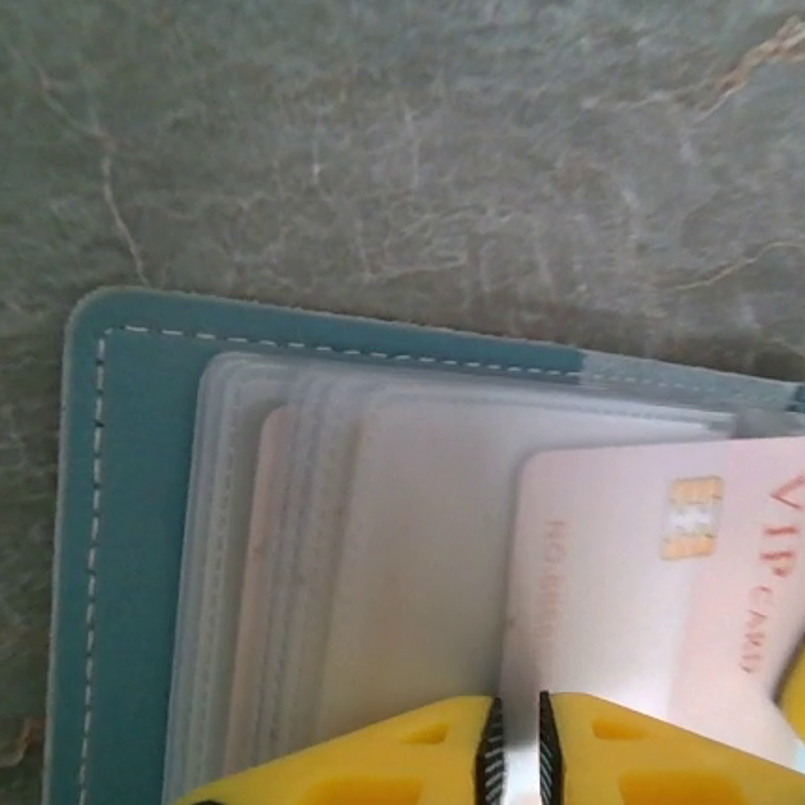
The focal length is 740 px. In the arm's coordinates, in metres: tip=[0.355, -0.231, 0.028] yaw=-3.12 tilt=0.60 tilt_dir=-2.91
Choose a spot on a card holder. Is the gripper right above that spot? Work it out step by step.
Card holder: pixel (123, 565)
Where the gripper would land: (515, 725)
Gap right in the picture: about -0.039 m
Gap up in the picture: about 0.031 m
Picture right, in the arm's axes = (cos(yaw), sin(yaw)) = (cos(-3.12), sin(-3.12)) = (-1.000, -0.022)
Picture up, in the arm's axes = (-sin(yaw), cos(yaw)) = (0.022, -1.000)
Move = gap right * picture right + gap up * picture up = -0.039 * (-1.000, -0.022) + 0.031 * (0.022, -1.000) = (0.040, -0.030) m
Goal = tip + move = (0.355, -0.231) + (0.040, -0.030) = (0.395, -0.261) m
Length of the move = sqrt(0.040^2 + (-0.030)^2) = 0.050 m
Lined up (within 0.02 m)? 0.050 >= 0.02, so no
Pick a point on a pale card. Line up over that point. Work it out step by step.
Pale card: pixel (668, 565)
Where the gripper would land: (515, 725)
Gap right in the picture: about 0.023 m
Gap up in the picture: about 0.016 m
Picture right, in the arm's axes = (cos(yaw), sin(yaw)) = (cos(-3.12), sin(-3.12)) = (-1.000, -0.022)
Picture up, in the arm's axes = (-sin(yaw), cos(yaw)) = (0.022, -1.000)
Move = gap right * picture right + gap up * picture up = 0.023 * (-1.000, -0.022) + 0.016 * (0.022, -1.000) = (-0.023, -0.017) m
Goal = tip + move = (0.355, -0.231) + (-0.023, -0.017) = (0.332, -0.248) m
Length of the move = sqrt((-0.023)^2 + (-0.017)^2) = 0.029 m
Already lined up (within 0.02 m)? 0.029 >= 0.02, so no
